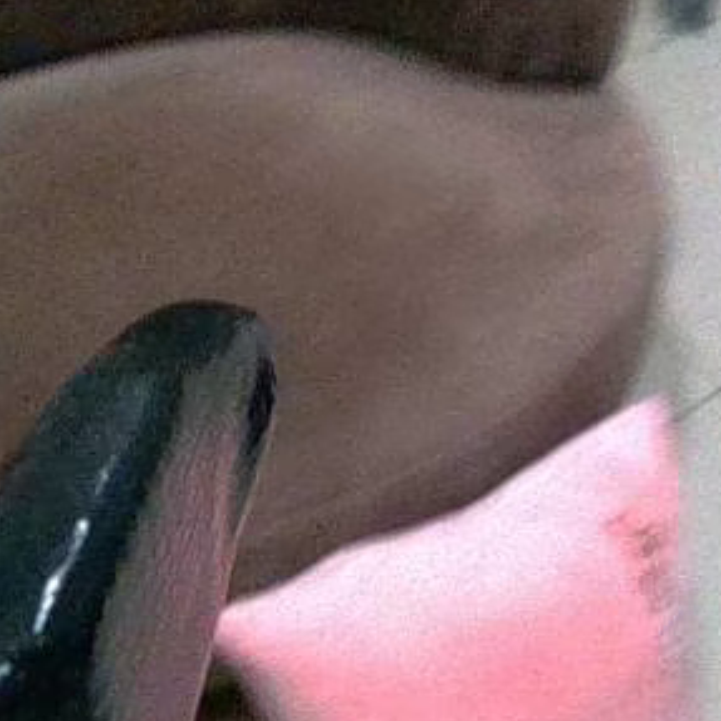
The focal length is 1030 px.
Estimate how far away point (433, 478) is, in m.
0.592
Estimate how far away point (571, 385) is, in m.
0.659
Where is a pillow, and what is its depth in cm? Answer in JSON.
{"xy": [473, 692], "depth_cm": 53.2}
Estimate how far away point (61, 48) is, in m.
0.895
